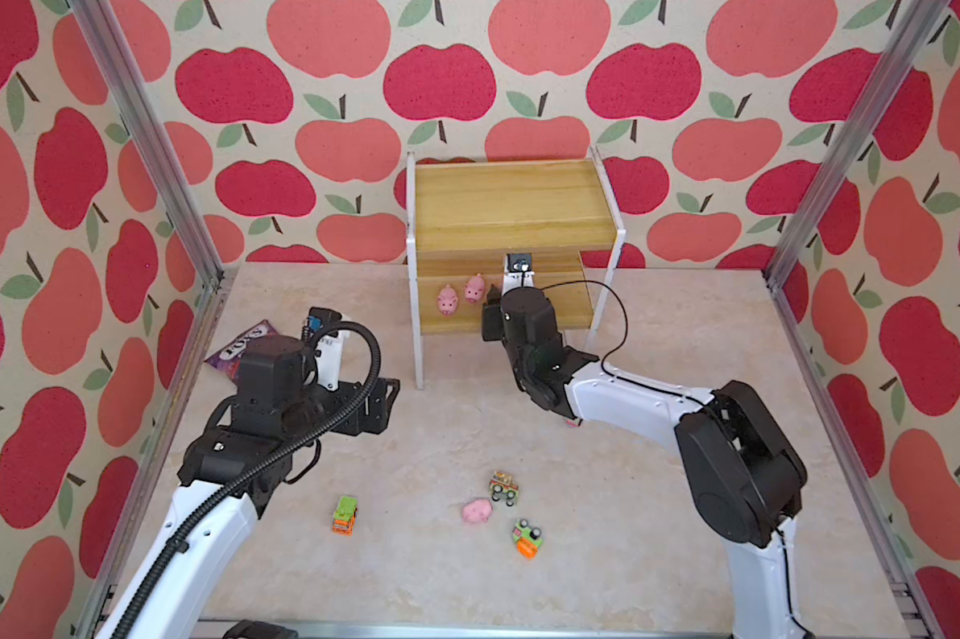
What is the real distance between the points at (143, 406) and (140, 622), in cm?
68.5
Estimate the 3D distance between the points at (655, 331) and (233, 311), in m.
0.83
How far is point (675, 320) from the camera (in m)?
1.16
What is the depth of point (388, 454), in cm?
97.2
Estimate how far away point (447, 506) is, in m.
0.92
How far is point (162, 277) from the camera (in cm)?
109.6
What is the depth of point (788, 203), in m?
1.14
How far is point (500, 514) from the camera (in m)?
0.91
